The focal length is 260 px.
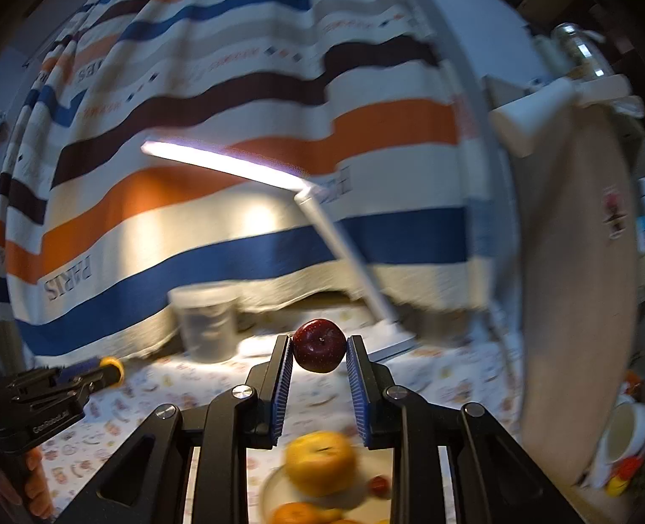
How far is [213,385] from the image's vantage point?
302mm

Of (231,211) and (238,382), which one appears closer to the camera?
(238,382)

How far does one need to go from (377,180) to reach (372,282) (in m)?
0.134

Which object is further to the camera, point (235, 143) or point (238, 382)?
point (235, 143)

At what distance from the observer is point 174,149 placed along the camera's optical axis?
0.730ft

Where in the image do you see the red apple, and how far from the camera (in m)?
(320, 346), 0.113 m

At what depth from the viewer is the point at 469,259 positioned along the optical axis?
25.9 centimetres

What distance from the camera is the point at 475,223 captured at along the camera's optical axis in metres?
0.247

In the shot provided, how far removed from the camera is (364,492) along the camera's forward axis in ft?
0.701

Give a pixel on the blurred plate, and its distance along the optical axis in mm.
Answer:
[273, 490], 213 mm

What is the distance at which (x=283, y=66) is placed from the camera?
1.158 feet

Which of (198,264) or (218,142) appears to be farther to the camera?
(198,264)

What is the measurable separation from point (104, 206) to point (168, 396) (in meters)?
0.304

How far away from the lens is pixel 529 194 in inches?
10.91

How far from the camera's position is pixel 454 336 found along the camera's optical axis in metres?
0.329

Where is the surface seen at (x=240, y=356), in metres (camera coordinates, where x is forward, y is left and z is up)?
(0.350, 0.120, -0.137)

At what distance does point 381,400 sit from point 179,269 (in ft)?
1.255

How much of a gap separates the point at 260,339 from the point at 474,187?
35.5cm

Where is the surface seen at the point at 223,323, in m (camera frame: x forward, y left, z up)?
(0.338, 0.139, -0.085)
